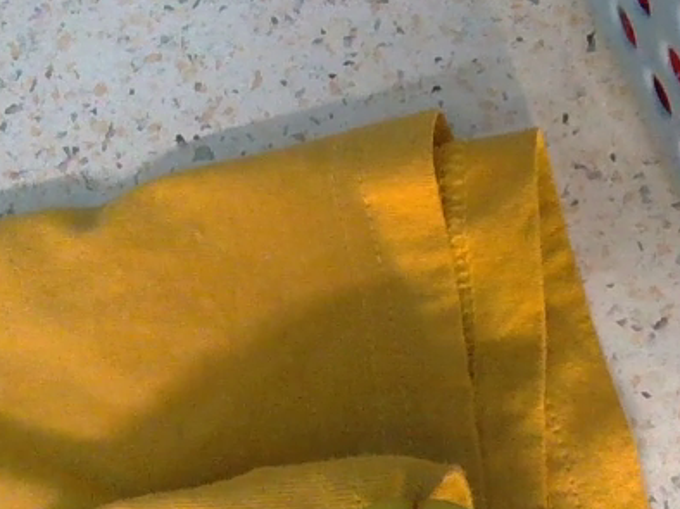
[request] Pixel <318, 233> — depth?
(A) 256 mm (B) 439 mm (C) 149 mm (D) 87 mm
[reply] C
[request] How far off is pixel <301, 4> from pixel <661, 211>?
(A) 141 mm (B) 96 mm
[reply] B
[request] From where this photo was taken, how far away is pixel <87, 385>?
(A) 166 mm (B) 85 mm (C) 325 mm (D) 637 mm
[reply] A
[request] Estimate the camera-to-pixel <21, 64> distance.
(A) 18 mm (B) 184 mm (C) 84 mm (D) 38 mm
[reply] B
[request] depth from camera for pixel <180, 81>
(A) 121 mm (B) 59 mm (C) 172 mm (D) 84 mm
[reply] C
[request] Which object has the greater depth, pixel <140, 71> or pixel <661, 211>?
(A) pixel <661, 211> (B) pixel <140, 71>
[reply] B
